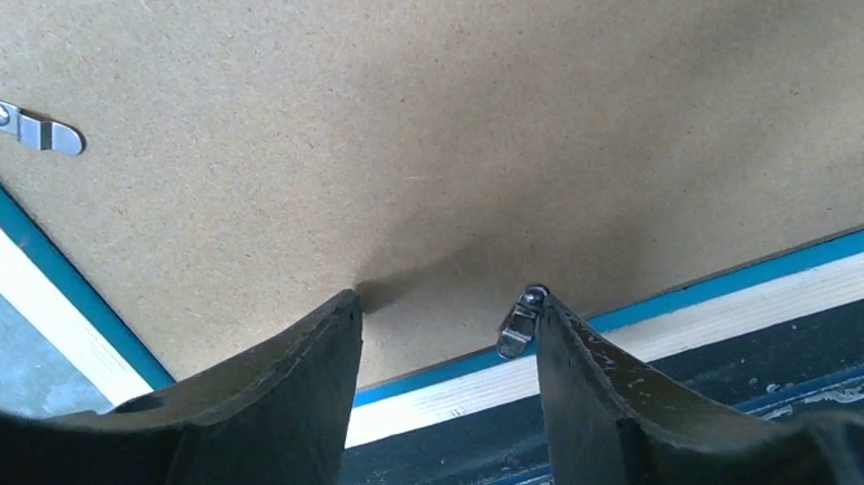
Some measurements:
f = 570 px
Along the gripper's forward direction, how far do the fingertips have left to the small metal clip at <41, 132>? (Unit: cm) 3.3 cm.
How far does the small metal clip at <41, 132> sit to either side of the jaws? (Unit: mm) 108 mm left.
